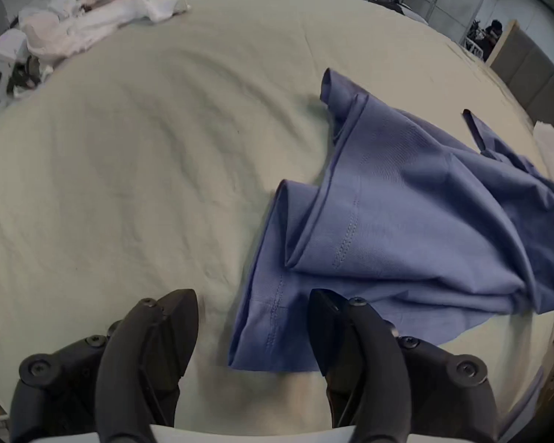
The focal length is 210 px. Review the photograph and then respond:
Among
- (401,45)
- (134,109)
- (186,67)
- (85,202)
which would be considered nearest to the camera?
(85,202)

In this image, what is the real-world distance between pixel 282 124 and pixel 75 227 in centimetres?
15.8

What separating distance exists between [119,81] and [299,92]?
179 millimetres

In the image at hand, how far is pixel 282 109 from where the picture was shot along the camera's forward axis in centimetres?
13.6

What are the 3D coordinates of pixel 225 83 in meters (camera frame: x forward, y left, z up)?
(0.140, 0.039, 0.111)

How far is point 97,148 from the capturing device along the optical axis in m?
0.110

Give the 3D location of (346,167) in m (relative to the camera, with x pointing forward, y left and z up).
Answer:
(0.124, -0.044, 0.033)

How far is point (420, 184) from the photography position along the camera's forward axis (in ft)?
0.426

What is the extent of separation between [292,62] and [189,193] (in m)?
0.156

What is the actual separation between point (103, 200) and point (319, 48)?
0.253 meters

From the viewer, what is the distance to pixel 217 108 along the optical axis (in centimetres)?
13.0

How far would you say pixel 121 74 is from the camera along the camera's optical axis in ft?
0.453

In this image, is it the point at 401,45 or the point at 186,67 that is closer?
the point at 186,67

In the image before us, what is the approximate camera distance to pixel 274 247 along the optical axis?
11.9cm

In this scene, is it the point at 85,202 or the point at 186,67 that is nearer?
the point at 85,202

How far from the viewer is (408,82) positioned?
18.1 centimetres

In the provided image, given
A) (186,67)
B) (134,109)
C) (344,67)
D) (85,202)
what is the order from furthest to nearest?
(344,67) → (186,67) → (134,109) → (85,202)

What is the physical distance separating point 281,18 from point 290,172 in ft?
0.896

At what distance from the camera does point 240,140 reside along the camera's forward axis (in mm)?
122

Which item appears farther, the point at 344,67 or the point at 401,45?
the point at 401,45

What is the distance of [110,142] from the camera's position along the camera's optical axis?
0.371ft

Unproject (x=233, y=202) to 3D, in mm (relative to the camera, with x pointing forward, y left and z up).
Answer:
(117, 25, 11)

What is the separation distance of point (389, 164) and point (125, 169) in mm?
179
